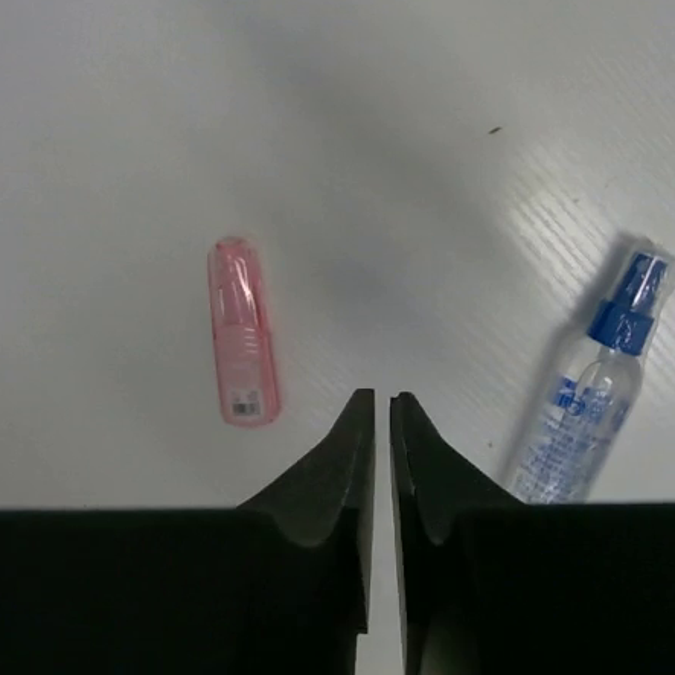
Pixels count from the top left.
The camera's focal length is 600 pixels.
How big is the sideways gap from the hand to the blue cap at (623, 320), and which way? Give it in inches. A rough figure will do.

Right by 4 inches

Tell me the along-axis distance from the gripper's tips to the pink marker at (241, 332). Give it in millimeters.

~87 millimeters

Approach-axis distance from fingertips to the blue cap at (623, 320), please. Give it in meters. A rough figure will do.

~0.07 meters

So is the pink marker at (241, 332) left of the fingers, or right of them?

Left

